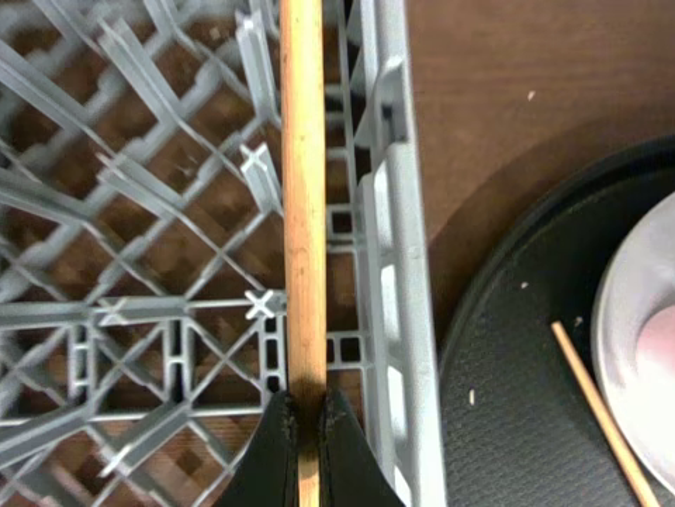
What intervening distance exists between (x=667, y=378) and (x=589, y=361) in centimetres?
3.7

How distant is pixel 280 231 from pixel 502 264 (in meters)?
0.12

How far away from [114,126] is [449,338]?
220 millimetres

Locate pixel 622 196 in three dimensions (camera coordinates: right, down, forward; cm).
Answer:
(16.4, -3.3, 27.0)

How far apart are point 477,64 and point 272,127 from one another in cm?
13.1

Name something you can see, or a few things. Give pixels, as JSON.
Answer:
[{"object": "grey dishwasher rack", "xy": [390, 211]}]

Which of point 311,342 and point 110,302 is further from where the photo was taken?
point 110,302

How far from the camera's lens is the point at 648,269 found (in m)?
0.26

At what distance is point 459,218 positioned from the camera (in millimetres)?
267

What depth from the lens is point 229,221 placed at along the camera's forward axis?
0.25m

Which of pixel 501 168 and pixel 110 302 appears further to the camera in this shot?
pixel 501 168

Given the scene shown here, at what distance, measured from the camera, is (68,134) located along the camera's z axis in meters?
0.25

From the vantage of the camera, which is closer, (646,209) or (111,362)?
(111,362)

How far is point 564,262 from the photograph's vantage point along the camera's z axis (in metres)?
0.27

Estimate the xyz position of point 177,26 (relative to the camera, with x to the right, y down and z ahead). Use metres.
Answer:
(-0.091, -0.130, 0.255)

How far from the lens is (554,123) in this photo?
278 millimetres

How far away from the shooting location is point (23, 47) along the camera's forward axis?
0.840ft

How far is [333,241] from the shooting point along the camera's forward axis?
253 millimetres
